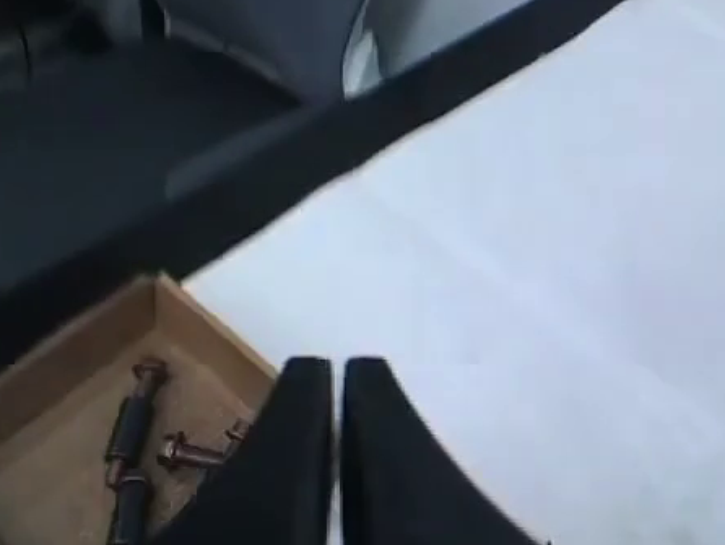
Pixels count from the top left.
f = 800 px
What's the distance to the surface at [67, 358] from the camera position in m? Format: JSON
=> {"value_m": 0.453}
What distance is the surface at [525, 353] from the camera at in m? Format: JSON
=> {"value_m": 0.507}
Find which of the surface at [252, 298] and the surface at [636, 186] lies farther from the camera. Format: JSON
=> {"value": "surface at [636, 186]"}
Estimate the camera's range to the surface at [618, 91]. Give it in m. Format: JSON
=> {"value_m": 0.679}
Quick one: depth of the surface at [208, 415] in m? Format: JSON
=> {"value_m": 0.463}
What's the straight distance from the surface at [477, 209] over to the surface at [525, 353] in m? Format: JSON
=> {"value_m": 0.122}
